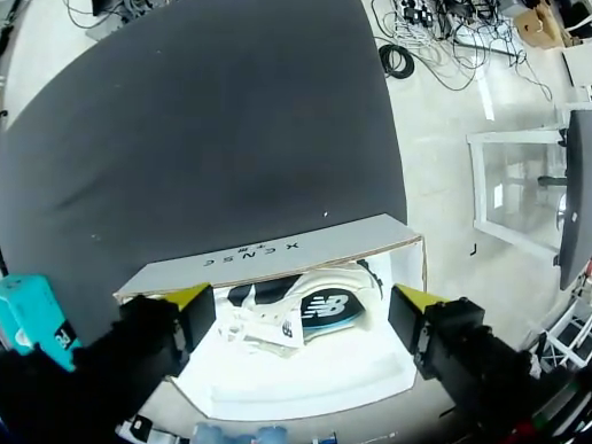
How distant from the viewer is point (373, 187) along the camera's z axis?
0.315 metres

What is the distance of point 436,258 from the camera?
1221 mm

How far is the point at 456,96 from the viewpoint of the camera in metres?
0.983

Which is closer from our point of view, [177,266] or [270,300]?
[270,300]

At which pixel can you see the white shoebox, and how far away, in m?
[271, 258], 0.269 m

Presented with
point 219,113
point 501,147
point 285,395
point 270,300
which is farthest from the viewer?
point 501,147

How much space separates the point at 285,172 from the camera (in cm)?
30.6

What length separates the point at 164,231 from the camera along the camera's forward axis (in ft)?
1.046

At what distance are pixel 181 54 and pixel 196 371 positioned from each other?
0.525m

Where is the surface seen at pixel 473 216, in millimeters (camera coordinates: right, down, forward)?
(1061, -13, 1167)

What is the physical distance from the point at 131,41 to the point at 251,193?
333mm

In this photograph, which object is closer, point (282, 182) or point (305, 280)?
point (305, 280)

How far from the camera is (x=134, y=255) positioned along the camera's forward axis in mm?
327

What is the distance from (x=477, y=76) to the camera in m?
0.942

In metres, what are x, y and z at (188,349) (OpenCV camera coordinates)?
(-0.042, 0.051, 0.079)

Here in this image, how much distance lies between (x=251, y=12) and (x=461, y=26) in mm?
1367

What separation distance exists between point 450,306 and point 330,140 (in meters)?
0.263

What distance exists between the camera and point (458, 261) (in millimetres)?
1239
